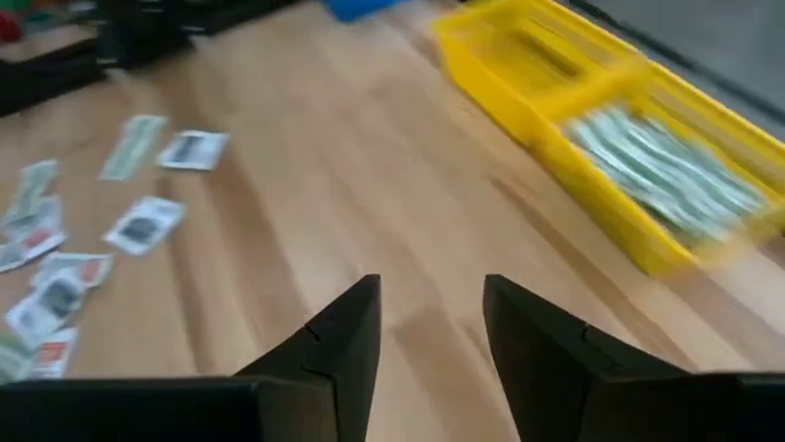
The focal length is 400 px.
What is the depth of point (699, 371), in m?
0.238
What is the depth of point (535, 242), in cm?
30.1
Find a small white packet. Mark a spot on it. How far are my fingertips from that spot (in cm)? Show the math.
Where the fingertips would meet: at (436, 288), depth: about 10.9 cm
Small white packet: at (153, 215), depth: about 35.5 cm
Ahead = object depth - fingertip depth = 35.5 - 10.9 = 24.6 cm
Right of the fingertips: about -23.1 cm
Down from the fingertips: about -2.3 cm
Total distance = sqrt(ahead^2 + right^2 + down^2) = sqrt(24.6^2 + (-23.1)^2 + (-2.3)^2) = 33.8 cm
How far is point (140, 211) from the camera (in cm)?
35.9
